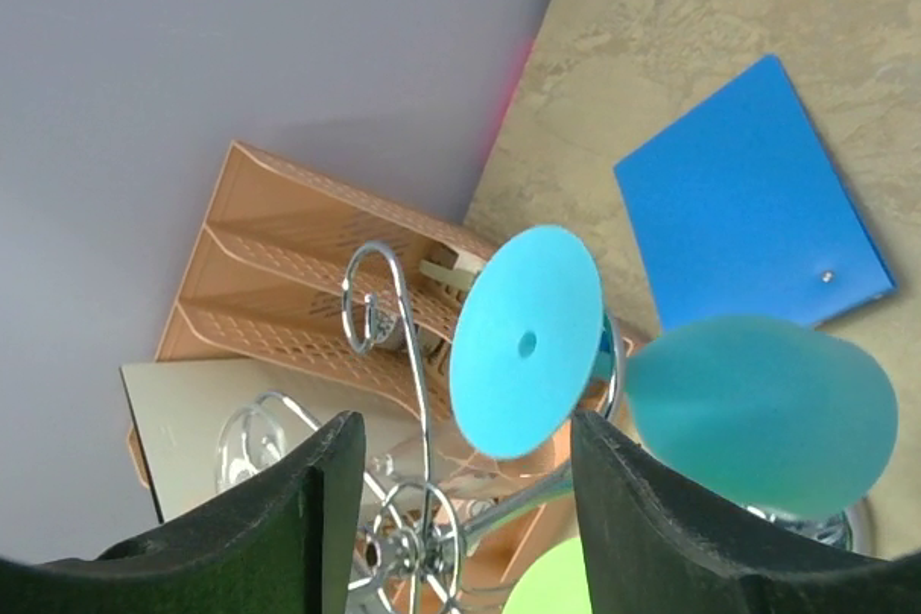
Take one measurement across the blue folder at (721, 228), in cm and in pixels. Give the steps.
Physical size ≈ 15.6 cm
Edges: (646, 268), (835, 170)
Size in pixels = √((835 − 646)² + (268 − 170)²) = 213 px
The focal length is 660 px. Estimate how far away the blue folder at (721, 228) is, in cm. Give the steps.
Distance from the camera = focal length × physical size ÷ size in pixels = 660 × 15.6 ÷ 213 = 48.3 cm
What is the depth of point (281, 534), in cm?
8.5
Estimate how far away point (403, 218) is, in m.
0.626
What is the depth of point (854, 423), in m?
0.246
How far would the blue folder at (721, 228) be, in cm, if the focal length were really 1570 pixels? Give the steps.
Distance from the camera = focal length × physical size ÷ size in pixels = 1570 × 15.6 ÷ 213 = 115.0 cm
